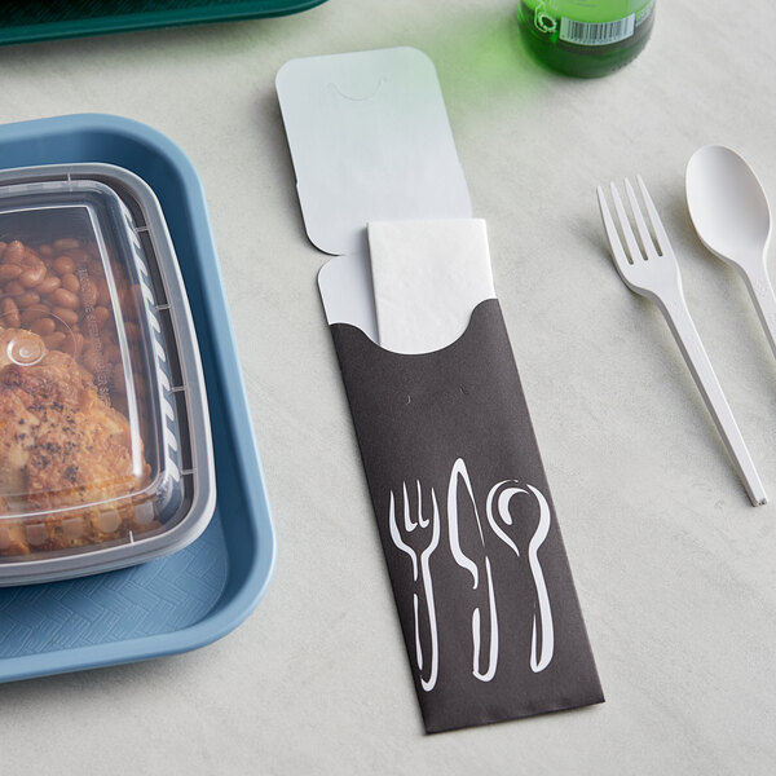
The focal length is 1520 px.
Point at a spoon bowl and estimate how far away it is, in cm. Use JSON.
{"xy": [727, 204], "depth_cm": 62.7}
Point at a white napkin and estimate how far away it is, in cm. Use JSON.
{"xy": [427, 281], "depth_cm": 61.1}
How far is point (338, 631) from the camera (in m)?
0.564
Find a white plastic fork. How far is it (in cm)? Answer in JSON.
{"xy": [670, 300], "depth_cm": 60.8}
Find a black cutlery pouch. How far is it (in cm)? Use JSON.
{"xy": [467, 528], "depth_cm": 57.4}
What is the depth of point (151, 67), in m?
0.647
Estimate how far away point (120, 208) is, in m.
0.567
